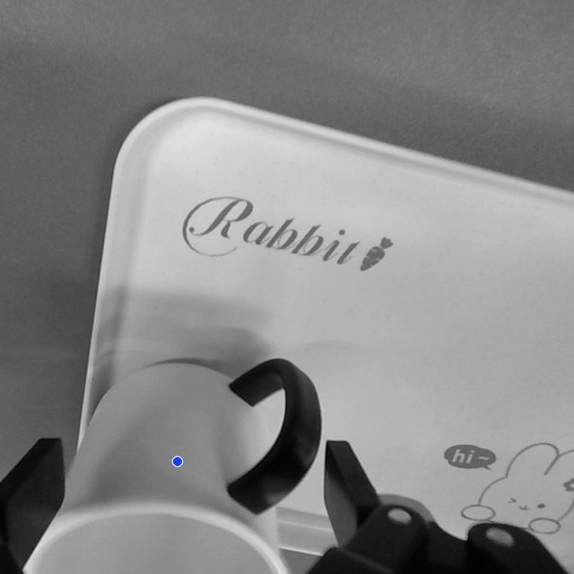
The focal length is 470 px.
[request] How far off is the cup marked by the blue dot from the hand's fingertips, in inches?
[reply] 0.3 inches
